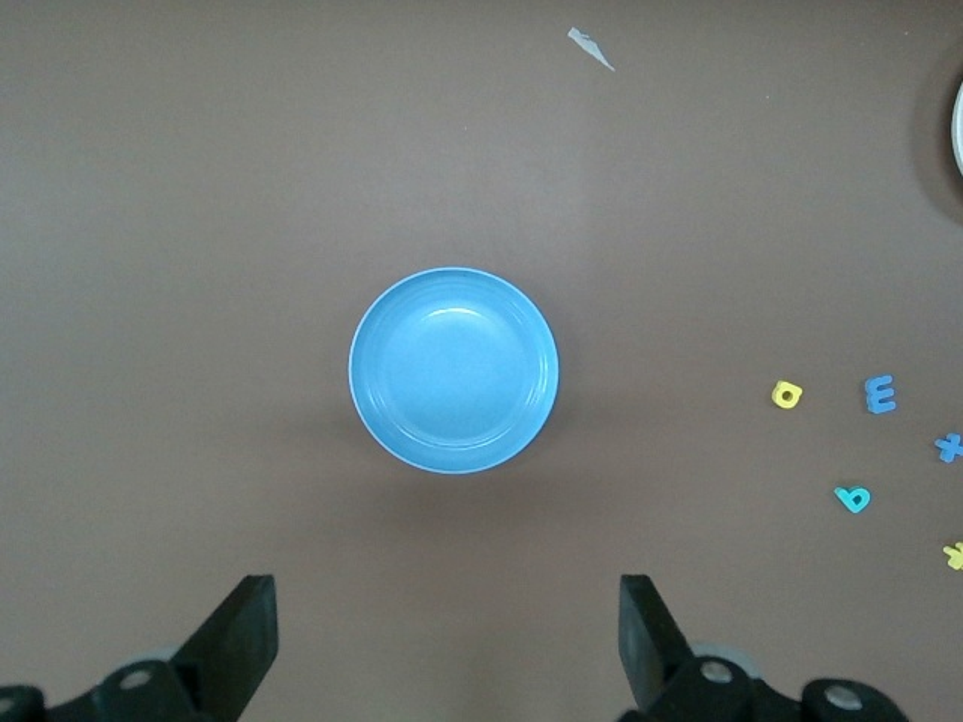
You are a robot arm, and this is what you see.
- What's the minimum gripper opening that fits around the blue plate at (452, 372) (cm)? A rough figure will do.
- 20 cm
